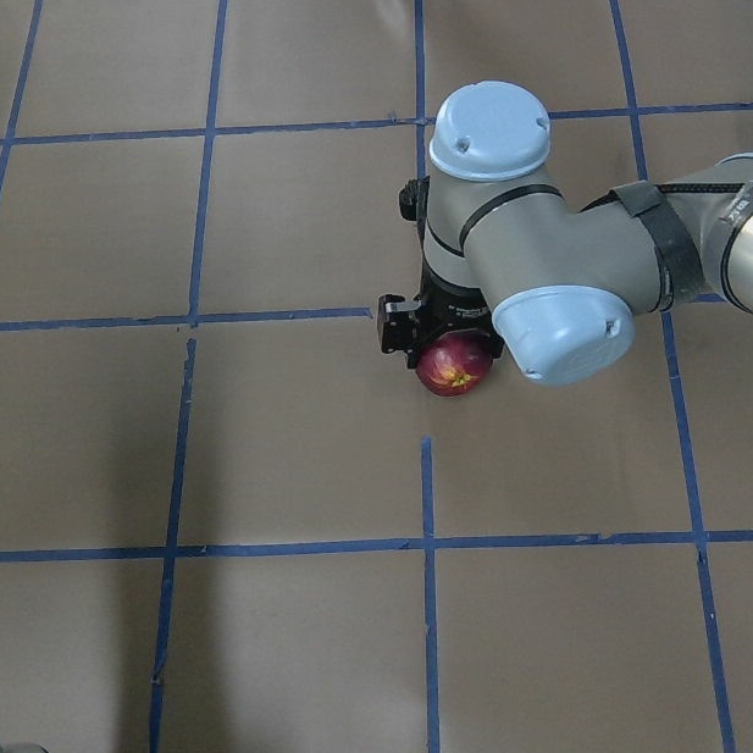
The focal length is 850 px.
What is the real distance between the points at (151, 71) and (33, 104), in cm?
14.7
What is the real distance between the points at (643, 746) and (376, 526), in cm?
29.0
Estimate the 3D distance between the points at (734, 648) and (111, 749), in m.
0.541
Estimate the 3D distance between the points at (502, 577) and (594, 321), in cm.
36.1
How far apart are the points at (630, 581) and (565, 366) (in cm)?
33.8
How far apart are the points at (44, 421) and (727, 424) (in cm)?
67.6
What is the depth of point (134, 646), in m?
0.763
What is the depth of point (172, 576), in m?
0.787
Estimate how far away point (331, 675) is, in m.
0.743
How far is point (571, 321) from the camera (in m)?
0.493
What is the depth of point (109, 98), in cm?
102.9
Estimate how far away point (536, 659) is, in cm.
74.1
